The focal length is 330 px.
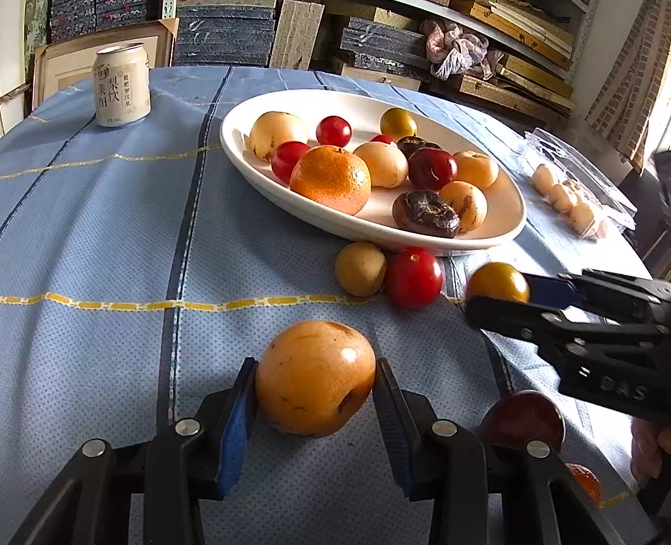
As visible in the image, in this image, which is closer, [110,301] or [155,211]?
[110,301]

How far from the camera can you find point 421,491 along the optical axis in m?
0.062

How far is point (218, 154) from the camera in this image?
24.8 cm

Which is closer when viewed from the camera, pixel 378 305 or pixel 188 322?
pixel 188 322

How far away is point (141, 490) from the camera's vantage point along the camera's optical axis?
56mm

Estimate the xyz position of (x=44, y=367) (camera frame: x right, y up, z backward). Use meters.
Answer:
(-0.134, -0.043, -0.100)

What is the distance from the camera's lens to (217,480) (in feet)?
0.193

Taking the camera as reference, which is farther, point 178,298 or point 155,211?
point 155,211

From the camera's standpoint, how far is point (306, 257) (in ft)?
0.607

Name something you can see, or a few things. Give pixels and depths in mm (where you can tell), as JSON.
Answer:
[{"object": "dark red plum", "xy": [521, 418], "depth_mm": 108}, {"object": "tan fruit", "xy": [360, 269], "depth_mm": 159}, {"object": "pale orange fruit", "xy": [311, 373], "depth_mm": 94}, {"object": "drink can", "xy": [120, 84], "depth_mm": 233}, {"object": "small orange fruit", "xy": [582, 482]}]

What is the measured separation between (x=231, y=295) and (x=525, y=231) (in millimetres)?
267

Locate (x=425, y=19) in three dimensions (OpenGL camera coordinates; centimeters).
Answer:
(42.5, 114.1, -109.7)

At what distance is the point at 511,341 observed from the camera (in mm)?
175

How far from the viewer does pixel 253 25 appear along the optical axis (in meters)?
0.962

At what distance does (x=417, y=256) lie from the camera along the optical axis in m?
0.160

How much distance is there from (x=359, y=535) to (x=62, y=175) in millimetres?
324

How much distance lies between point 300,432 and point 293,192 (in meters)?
0.116

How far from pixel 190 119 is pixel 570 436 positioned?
41.3 centimetres
